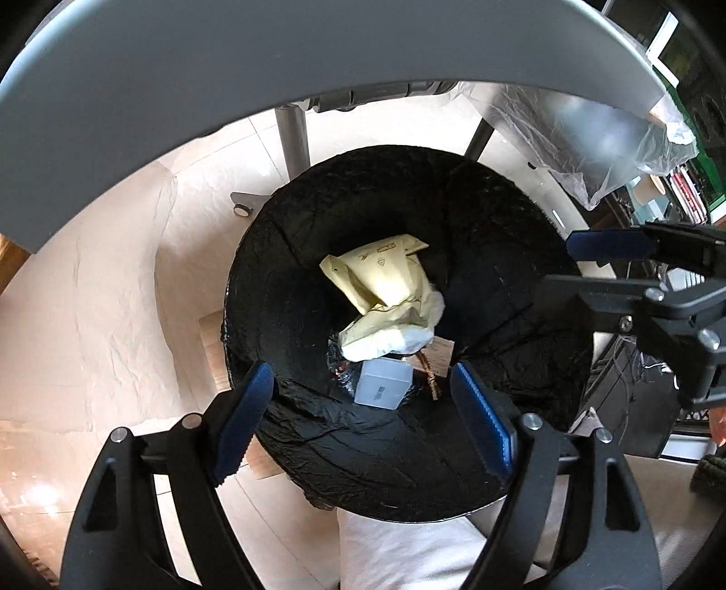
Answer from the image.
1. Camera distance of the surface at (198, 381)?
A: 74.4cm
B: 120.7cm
A: 74.4cm
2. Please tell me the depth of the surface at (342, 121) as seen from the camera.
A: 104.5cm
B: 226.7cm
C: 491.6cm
A: 104.5cm
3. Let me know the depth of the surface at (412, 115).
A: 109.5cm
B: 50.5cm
A: 109.5cm
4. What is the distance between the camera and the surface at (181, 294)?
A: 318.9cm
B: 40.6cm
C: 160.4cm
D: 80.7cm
D: 80.7cm
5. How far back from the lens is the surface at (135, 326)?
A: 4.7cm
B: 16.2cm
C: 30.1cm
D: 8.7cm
C: 30.1cm
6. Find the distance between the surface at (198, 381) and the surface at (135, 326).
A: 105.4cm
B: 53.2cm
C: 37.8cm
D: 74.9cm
B: 53.2cm
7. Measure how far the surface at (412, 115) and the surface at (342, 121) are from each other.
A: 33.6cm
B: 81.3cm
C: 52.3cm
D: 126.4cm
A: 33.6cm
